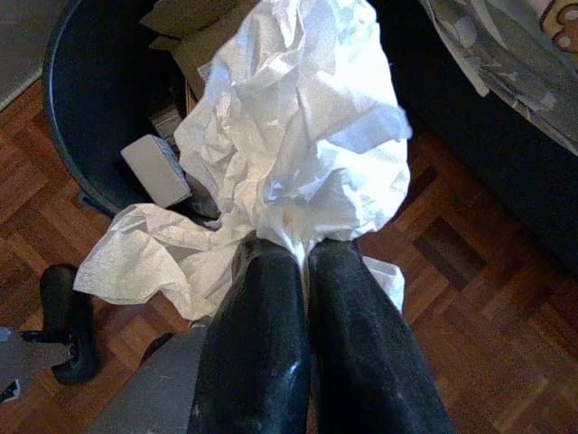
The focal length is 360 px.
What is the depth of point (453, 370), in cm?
66.0
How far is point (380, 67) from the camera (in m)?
0.092
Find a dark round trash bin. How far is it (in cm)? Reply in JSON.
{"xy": [103, 72], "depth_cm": 40.4}
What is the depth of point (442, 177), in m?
0.659
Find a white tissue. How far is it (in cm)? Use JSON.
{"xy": [293, 136], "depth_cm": 7.8}
